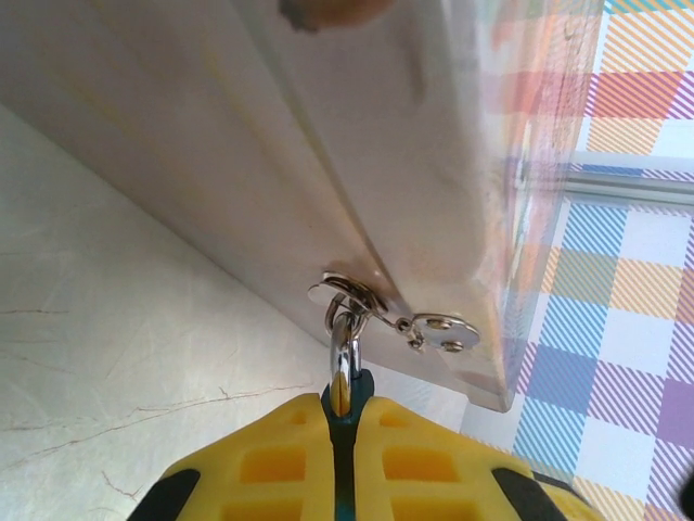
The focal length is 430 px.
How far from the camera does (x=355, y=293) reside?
3.78 inches

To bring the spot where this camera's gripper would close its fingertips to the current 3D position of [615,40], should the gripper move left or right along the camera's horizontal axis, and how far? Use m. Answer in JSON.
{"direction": "right", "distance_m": 0.318}

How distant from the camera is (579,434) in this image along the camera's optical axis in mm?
636

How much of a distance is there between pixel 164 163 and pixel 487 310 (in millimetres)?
70

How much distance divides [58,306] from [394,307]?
7.5 cm

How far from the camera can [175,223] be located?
10.8 centimetres

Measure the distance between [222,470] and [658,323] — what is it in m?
0.779

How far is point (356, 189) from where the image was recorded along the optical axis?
0.208ft

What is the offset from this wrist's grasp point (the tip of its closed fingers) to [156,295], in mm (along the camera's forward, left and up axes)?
(21, 50, 26)

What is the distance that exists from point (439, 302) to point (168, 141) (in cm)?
6.1

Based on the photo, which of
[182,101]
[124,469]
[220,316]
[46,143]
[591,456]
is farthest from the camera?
[591,456]

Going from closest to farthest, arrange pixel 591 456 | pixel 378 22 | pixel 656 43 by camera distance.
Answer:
pixel 378 22 → pixel 656 43 → pixel 591 456

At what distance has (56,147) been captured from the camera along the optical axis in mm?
85

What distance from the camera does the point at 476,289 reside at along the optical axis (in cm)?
8.0

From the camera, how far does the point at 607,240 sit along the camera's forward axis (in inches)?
28.36

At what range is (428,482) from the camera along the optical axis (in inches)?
2.33

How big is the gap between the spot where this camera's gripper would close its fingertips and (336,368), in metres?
0.012

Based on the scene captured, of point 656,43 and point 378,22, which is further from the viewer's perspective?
point 656,43

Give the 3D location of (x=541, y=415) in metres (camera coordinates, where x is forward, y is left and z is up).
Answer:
(0.664, -0.316, -0.241)

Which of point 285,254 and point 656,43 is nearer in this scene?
point 285,254

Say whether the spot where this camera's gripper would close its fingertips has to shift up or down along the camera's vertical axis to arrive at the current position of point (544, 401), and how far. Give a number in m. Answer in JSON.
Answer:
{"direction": "down", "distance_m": 0.185}

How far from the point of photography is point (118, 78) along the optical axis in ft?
0.198

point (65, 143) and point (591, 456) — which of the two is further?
point (591, 456)

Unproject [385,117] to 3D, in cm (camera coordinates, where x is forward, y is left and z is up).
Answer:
(4.9, -0.5, 1.7)

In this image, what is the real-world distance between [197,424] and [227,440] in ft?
0.249

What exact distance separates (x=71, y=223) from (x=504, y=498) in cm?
9.6

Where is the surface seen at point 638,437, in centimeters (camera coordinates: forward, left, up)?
(60.9, -43.0, -25.4)
